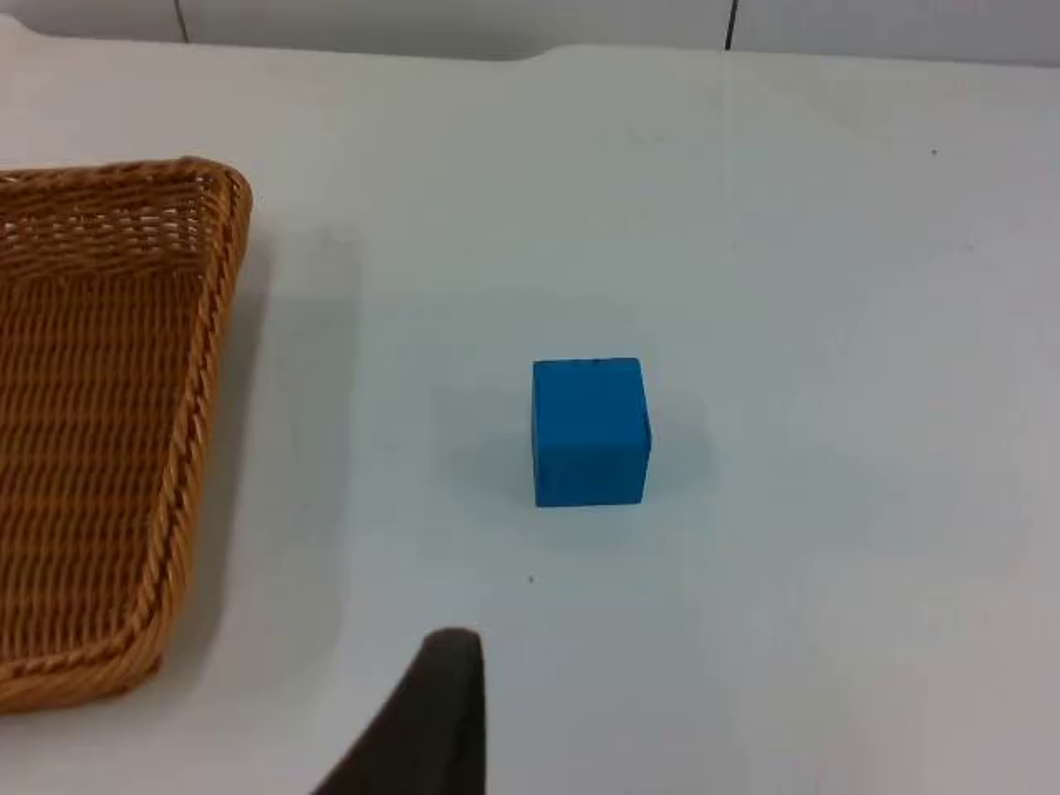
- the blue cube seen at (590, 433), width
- About 5.1 centimeters across.
